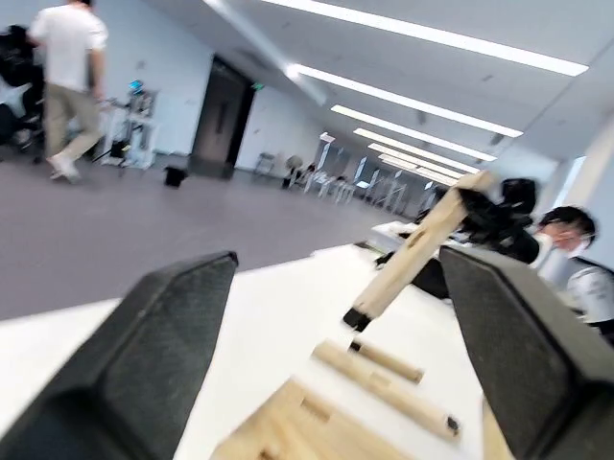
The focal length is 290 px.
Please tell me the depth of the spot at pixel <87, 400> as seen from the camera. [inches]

around 1.8 inches

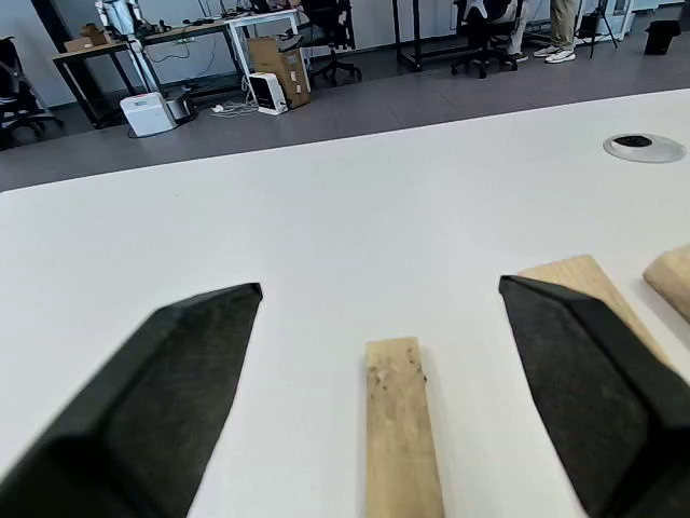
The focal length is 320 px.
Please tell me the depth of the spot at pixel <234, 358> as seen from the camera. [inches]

around 3.3 inches

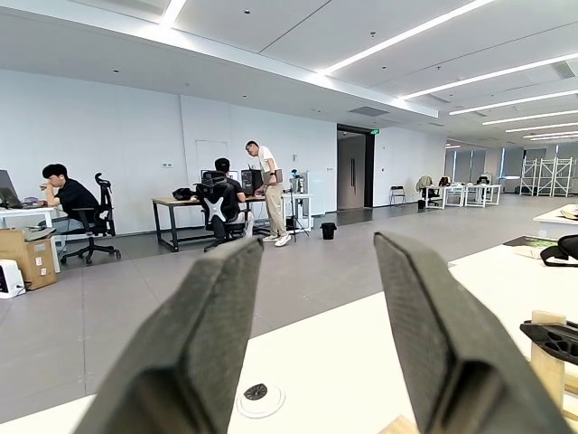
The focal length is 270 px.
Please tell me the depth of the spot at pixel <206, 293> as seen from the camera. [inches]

around 2.5 inches

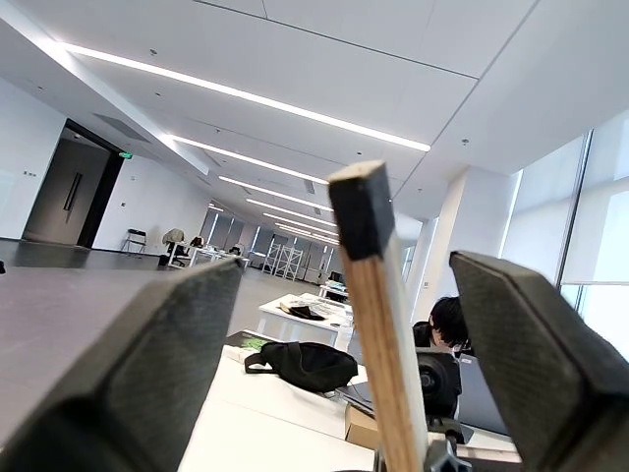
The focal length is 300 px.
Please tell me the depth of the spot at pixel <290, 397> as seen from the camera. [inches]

around 31.2 inches

